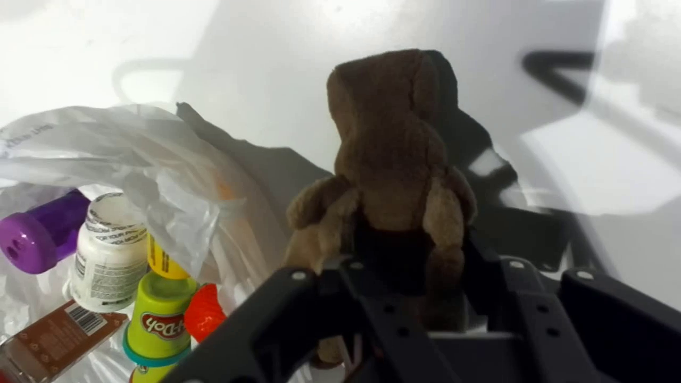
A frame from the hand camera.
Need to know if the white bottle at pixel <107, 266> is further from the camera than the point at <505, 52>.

yes

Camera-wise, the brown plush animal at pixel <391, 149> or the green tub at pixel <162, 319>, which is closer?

the brown plush animal

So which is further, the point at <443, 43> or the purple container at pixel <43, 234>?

the purple container at pixel <43, 234>

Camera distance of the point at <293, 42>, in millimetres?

201 mm

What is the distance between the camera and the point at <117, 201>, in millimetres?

268 mm

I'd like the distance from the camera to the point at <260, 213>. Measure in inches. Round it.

9 in

